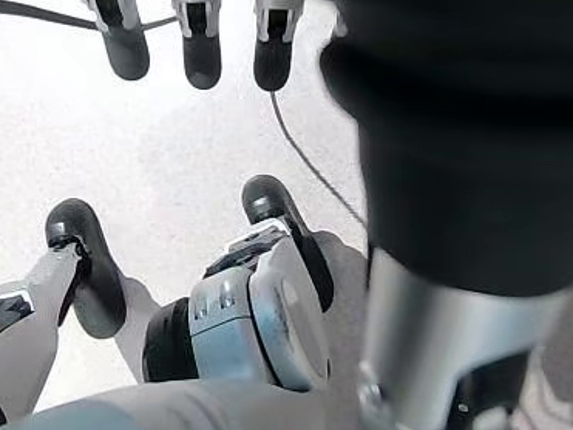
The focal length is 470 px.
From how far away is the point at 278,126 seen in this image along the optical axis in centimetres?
60.2

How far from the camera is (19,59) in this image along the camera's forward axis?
0.60 meters

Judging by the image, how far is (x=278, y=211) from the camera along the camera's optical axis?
569 mm

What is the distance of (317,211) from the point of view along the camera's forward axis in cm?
61.6

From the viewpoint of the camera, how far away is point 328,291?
2.011 feet

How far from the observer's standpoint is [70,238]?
1.850 ft

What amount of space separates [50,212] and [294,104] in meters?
0.34

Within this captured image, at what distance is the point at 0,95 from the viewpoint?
609 mm

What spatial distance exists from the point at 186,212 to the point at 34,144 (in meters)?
0.23

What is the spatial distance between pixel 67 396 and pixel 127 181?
0.35 m

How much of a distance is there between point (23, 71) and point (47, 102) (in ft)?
0.17

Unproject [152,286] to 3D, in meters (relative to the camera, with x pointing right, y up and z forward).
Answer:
(-0.189, -0.099, 0.642)

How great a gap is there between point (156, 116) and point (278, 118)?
0.527ft

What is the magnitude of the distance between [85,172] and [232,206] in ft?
0.68

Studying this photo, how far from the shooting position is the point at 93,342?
680 mm

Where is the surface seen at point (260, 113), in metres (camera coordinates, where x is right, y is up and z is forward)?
(-0.036, 0.130, 0.602)

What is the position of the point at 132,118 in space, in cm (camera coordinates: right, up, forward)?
(-20.7, 12.9, 60.8)

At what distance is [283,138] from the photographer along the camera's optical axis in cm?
60.4
